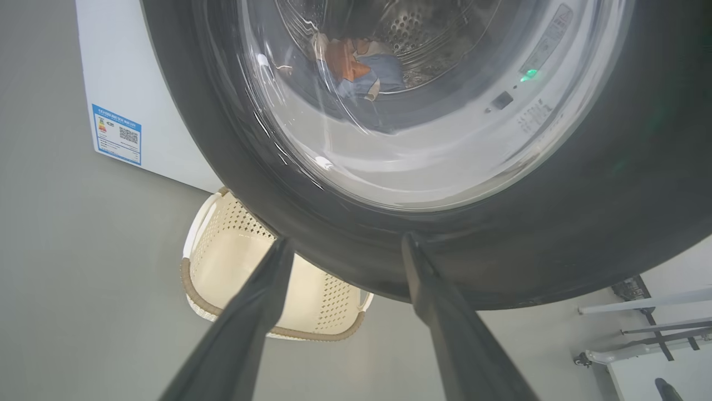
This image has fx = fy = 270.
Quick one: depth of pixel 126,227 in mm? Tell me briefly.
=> Looks like 443 millimeters.
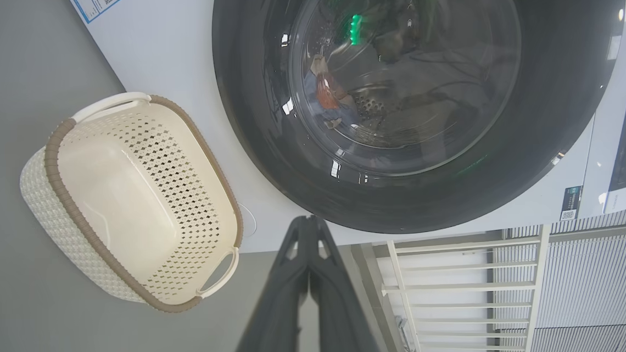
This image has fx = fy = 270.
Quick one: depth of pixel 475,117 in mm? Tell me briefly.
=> Looks like 358 millimeters.
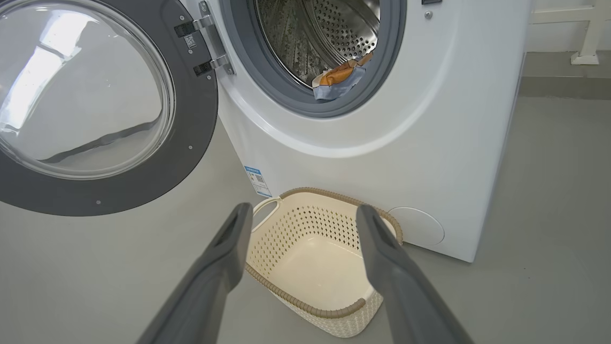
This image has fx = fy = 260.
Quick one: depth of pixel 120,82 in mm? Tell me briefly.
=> Looks like 434 millimeters.
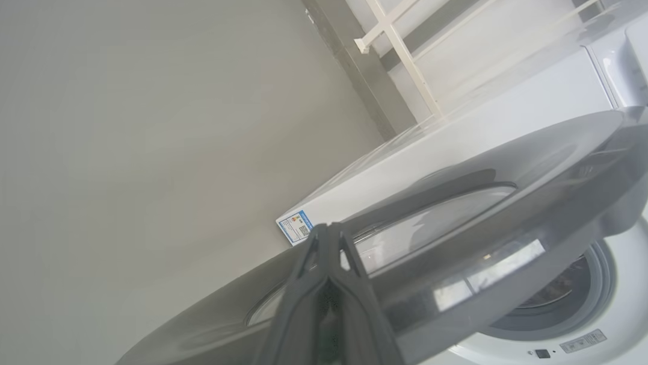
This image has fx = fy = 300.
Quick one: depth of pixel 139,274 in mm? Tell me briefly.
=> Looks like 529 millimeters.
